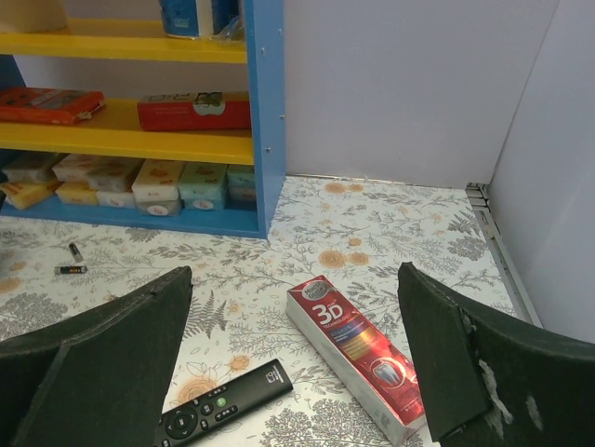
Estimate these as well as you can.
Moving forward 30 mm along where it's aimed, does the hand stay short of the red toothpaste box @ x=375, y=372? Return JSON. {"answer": true}
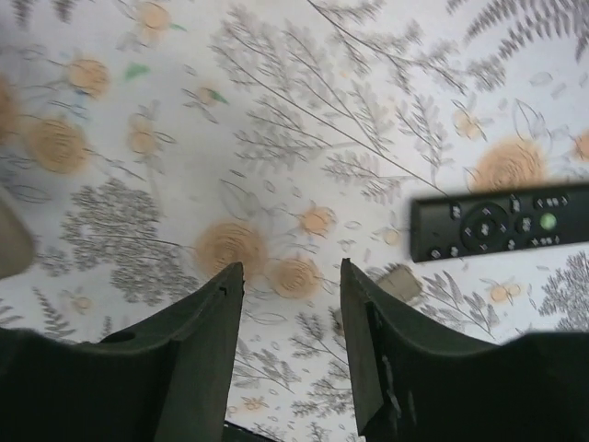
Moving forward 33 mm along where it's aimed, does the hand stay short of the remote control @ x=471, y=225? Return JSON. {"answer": true}
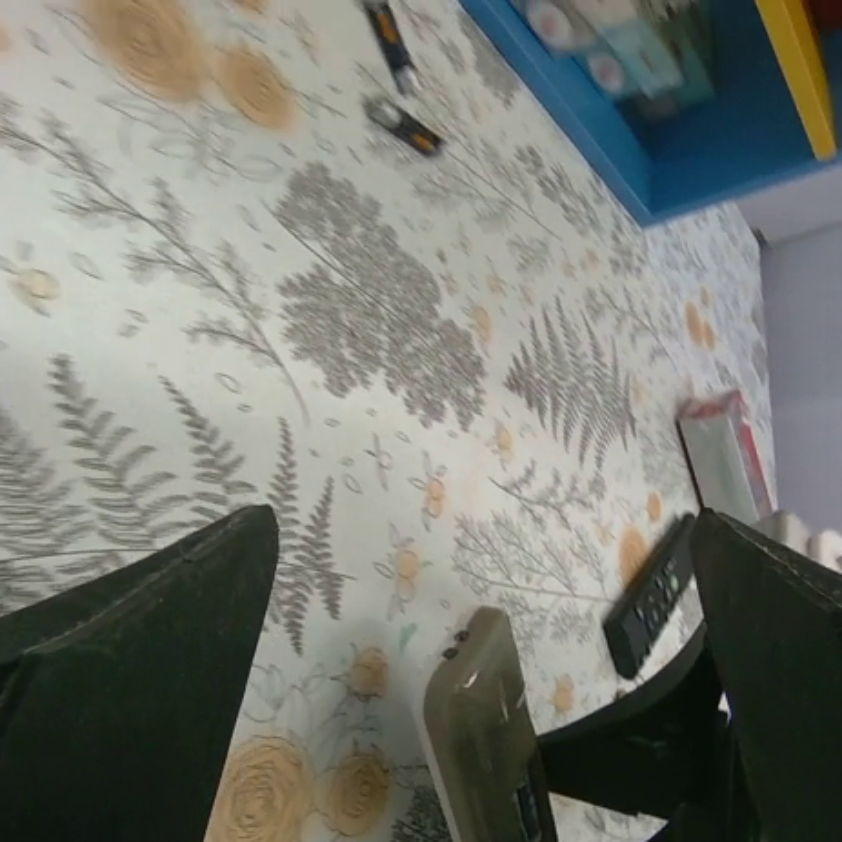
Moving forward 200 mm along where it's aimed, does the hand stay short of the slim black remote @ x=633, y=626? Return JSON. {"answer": false}
